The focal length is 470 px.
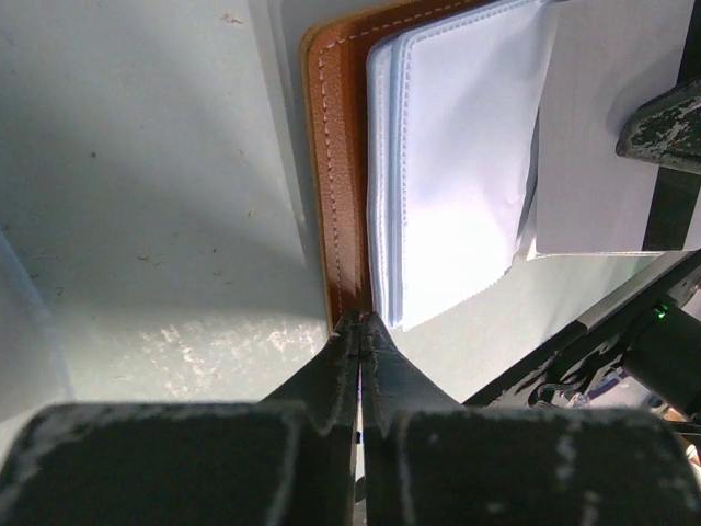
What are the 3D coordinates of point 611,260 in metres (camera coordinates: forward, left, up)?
(0.270, -0.153, 0.002)

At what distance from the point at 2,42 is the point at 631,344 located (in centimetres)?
38.4

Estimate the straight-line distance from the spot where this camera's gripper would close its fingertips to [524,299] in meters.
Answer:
0.114

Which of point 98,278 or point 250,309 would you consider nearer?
point 98,278

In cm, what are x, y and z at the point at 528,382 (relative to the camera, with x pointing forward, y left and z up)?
(30.0, -11.5, -7.8)

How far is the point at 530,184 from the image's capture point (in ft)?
0.512

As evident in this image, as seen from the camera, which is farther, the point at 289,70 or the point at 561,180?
the point at 561,180

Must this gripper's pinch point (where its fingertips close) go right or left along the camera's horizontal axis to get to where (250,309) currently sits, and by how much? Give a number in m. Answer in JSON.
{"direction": "left", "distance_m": 0.030}

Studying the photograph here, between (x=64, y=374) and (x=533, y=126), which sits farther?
(x=533, y=126)

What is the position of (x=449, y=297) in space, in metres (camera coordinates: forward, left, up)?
(0.166, -0.035, -0.012)

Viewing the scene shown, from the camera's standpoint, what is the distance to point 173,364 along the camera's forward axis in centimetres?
12.3

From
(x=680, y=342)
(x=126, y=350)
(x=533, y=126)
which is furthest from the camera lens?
(x=680, y=342)

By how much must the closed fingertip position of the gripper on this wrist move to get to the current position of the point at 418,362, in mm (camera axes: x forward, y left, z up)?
(52, -26, -23)

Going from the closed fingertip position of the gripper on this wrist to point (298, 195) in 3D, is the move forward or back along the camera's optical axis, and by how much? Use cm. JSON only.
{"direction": "back", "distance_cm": 3.4}

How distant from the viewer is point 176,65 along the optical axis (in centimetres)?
8.4

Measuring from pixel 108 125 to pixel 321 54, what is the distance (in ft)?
0.138

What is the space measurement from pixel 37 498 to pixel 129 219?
0.239 feet

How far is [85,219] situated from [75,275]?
0.013 m

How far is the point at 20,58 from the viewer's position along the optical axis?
0.072 m

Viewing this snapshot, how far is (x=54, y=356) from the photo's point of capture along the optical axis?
0.103 metres

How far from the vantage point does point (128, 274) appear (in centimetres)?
10.2

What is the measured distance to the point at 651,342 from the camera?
1.087 feet

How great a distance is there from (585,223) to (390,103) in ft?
0.303

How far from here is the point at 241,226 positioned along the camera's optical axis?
0.365 ft

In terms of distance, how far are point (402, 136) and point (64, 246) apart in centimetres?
7.4

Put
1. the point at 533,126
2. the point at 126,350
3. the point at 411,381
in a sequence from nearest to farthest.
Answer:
the point at 411,381, the point at 126,350, the point at 533,126

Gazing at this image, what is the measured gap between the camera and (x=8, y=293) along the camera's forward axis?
0.296ft
